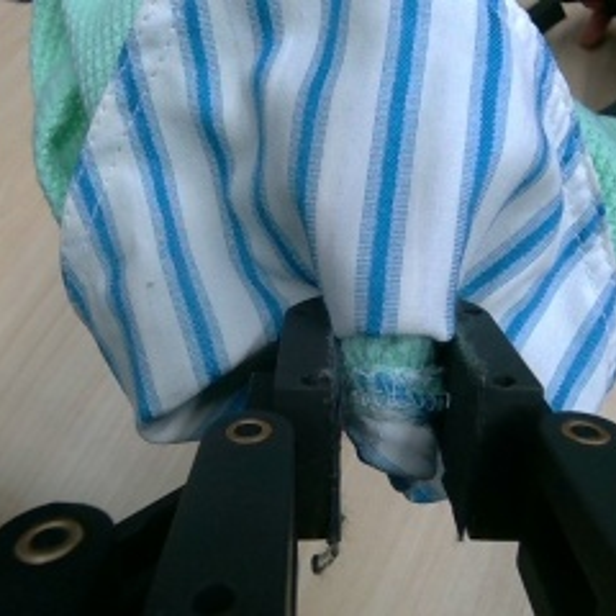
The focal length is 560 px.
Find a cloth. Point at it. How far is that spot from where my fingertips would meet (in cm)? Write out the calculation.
Where the fingertips would meet: at (381, 345), depth ≈ 11.4 cm
Cloth: at (342, 168), depth ≈ 8.4 cm
Ahead = object depth − fingertip depth = 8.4 − 11.4 = -3.0 cm
Right of the fingertips ≈ -0.8 cm
Down from the fingertips ≈ -2.9 cm
Straight-line distance = √(ahead² + right² + down²) = √((-3.0)² + (-0.8)² + (-2.9)²) = 4.2 cm
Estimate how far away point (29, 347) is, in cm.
28.7
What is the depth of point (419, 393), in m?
0.089
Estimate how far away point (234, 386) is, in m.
0.100
